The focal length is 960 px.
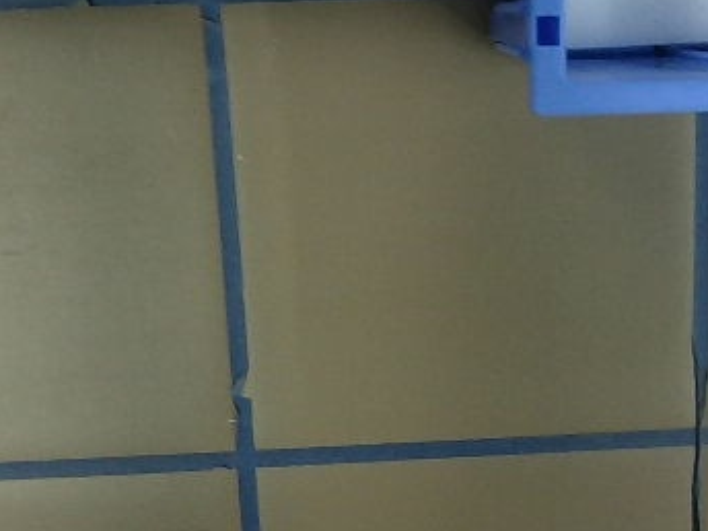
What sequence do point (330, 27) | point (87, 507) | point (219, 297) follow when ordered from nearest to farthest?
point (330, 27) → point (219, 297) → point (87, 507)

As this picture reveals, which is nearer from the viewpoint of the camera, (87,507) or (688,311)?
(688,311)

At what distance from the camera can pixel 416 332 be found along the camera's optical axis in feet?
1.630

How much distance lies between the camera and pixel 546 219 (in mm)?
478

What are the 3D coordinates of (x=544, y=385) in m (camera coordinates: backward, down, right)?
(-0.501, 0.063, 0.100)

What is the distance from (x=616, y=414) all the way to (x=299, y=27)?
25.8cm

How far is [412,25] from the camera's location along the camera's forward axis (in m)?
0.456

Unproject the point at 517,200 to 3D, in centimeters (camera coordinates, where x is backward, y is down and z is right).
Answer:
(-47.6, -3.3, 8.2)

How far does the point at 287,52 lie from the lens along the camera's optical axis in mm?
462

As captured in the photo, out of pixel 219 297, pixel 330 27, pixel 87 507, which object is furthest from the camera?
pixel 87 507

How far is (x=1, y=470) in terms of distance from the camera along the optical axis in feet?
1.723

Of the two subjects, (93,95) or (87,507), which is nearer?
(93,95)

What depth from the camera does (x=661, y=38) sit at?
16.61 inches

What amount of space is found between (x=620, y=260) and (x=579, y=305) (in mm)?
31

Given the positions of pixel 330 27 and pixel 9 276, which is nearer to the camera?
pixel 330 27

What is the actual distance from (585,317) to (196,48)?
0.238 m

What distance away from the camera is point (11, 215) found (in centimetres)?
48.9

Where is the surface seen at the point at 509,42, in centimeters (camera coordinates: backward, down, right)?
(-42.4, -10.1, 7.0)

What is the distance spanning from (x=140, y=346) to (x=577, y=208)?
0.766 ft

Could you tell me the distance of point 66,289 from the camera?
1.632 feet

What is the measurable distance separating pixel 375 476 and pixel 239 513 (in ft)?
0.247

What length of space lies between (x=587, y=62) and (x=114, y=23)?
225 millimetres

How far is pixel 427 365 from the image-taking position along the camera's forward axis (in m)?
0.501
